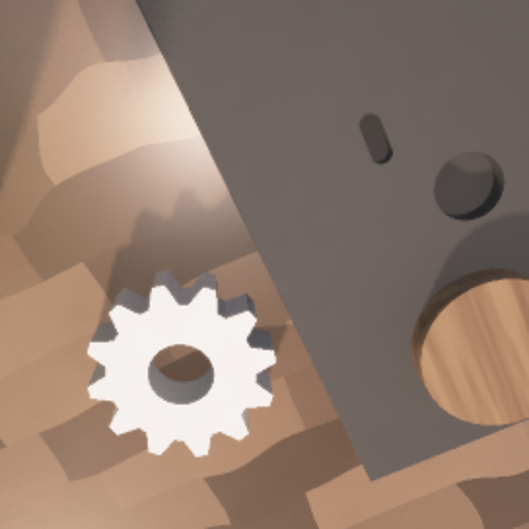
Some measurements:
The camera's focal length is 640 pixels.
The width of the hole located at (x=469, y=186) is 1.4 centimetres.
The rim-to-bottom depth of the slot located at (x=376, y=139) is 0.4 centimetres.
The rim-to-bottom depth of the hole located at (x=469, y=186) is 0.5 centimetres.
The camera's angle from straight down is 18 deg.
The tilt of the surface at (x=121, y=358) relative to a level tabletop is 0 deg.
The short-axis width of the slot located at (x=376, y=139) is 0.4 centimetres.
